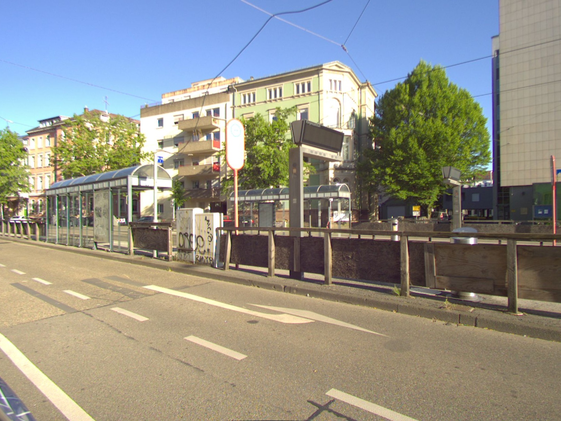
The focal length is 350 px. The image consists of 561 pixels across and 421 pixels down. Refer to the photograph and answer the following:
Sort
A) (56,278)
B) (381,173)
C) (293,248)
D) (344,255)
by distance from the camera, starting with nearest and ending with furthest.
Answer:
(344,255) → (293,248) → (56,278) → (381,173)

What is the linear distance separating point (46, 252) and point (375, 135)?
31.0m

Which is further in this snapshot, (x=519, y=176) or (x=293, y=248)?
(x=519, y=176)

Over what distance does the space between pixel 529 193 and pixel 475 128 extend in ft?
27.4

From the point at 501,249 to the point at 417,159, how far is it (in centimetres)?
2567

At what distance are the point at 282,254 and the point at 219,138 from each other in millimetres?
36033

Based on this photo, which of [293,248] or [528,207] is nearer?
[293,248]

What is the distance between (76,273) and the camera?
28.7ft

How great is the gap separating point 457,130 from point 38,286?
30117mm

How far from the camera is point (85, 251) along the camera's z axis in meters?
13.0

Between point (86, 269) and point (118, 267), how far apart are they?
0.81 meters

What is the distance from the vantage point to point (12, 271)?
9.14m

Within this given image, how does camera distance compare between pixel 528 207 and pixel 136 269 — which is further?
pixel 528 207

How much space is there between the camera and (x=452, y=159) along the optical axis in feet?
105

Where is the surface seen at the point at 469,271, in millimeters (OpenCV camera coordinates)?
(2682, 833, 5041)

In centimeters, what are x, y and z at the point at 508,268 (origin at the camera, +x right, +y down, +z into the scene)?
(303, 76, 474)

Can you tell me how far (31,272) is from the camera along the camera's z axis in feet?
29.4

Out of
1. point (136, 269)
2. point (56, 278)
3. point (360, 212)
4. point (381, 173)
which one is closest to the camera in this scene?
point (56, 278)

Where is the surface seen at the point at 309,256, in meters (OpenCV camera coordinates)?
(0.55, 0.88, 6.82)

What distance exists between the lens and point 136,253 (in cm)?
1196

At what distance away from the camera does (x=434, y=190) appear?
1307 inches

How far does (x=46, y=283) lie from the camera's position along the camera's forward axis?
24.4 ft

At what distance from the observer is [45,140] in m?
57.8
